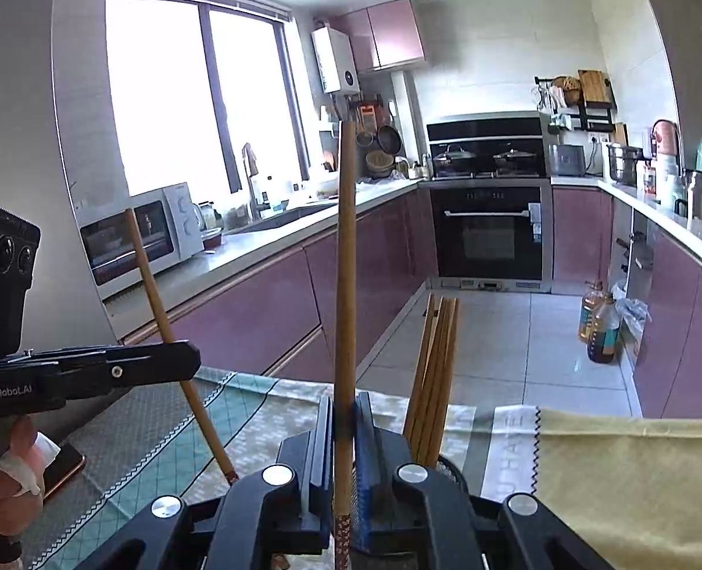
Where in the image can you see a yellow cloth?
(645,498)

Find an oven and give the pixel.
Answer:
(488, 230)

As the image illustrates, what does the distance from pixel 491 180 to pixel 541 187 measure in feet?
1.108

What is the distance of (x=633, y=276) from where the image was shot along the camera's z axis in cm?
129.2

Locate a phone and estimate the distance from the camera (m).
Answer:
(61, 469), 0.326 m

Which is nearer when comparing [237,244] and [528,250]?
[237,244]

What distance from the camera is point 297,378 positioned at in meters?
1.215

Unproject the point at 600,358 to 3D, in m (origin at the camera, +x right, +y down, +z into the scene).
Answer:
(1.243, 0.332, 1.432)

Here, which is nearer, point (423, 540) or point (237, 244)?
point (423, 540)

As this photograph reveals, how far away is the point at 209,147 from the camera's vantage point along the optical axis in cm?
167.5

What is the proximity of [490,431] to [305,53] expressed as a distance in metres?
2.595

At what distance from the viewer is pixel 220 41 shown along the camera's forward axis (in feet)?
5.460

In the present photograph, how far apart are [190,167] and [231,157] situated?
0.291 m

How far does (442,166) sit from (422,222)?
438 mm

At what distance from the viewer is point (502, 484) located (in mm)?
268

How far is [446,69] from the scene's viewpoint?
7.888 ft

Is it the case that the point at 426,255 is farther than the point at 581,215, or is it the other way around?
the point at 426,255

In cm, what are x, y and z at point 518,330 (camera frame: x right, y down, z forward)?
(95.3, 24.4, 186.5)

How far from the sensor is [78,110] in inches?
35.50

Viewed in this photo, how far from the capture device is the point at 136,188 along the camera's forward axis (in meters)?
1.297
